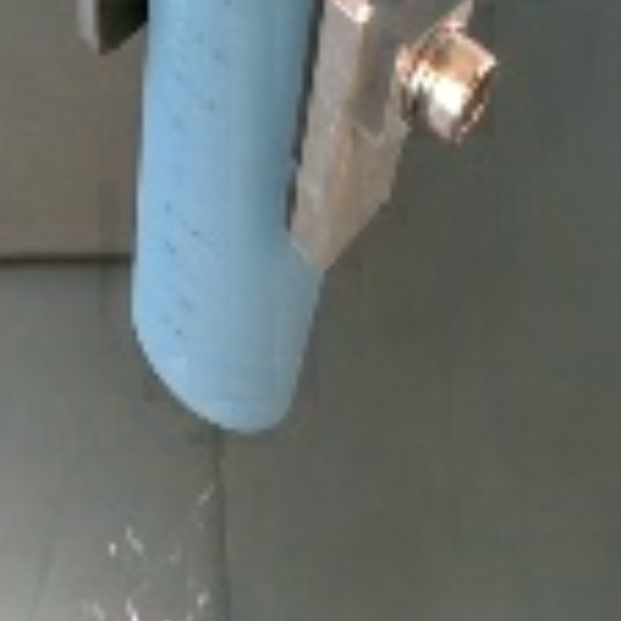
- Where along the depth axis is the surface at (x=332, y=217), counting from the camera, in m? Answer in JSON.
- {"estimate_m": 0.14}
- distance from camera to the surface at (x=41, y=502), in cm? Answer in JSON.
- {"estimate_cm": 36}
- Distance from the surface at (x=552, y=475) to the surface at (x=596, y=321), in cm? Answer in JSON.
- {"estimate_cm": 4}
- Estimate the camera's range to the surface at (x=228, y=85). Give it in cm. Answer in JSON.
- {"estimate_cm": 14}
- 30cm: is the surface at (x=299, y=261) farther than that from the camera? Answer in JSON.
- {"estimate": false}
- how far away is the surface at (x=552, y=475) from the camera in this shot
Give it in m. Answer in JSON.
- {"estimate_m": 0.29}
